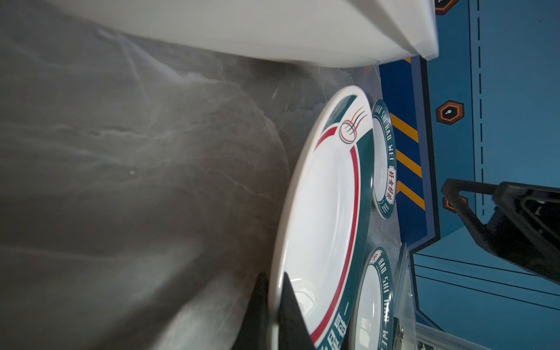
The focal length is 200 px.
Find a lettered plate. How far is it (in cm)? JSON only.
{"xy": [383, 135], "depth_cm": 36.8}
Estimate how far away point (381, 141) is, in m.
0.363
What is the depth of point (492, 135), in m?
0.385
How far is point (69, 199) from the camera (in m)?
0.065
